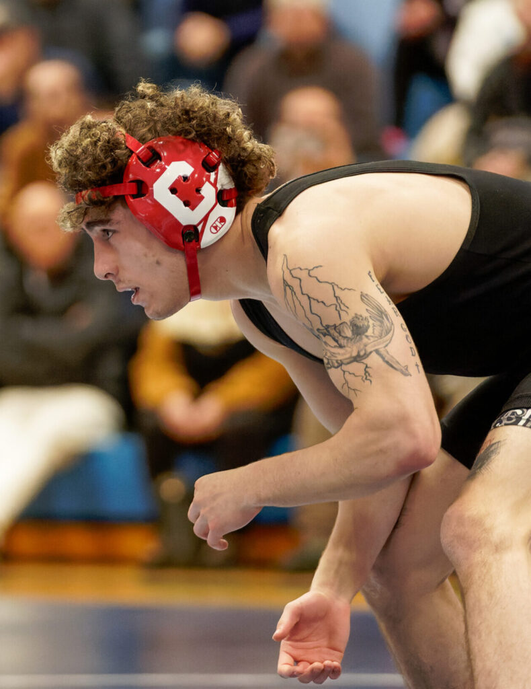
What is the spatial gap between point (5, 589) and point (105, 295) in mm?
2355

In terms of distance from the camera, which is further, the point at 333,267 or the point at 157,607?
the point at 157,607

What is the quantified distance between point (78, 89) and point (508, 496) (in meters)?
9.78

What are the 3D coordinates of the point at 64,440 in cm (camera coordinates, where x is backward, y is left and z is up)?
(-1128, 109, -52)

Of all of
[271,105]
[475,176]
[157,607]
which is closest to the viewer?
[475,176]

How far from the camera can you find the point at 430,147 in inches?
482

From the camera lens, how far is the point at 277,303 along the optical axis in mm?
5051

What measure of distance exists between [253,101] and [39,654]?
651 centimetres

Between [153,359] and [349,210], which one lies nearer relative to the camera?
[349,210]

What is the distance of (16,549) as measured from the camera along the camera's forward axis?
38.1 feet

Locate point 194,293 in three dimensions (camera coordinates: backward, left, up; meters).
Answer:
(-5.10, 0.17, 0.12)

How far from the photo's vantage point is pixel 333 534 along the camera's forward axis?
5.62 m

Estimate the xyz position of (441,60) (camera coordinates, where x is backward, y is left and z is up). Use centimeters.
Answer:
(-1369, -116, 186)

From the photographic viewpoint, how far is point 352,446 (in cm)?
423

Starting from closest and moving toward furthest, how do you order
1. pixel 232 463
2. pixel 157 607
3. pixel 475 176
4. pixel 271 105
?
pixel 475 176 → pixel 157 607 → pixel 232 463 → pixel 271 105

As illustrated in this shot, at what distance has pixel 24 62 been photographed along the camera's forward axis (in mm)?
14914

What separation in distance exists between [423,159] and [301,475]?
7995 mm

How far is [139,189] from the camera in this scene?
493 cm

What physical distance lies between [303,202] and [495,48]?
8.45 meters

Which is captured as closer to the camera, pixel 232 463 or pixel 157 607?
pixel 157 607

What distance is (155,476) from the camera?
35.9 feet

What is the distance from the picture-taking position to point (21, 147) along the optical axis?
13359 mm

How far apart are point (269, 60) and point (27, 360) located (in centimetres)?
289
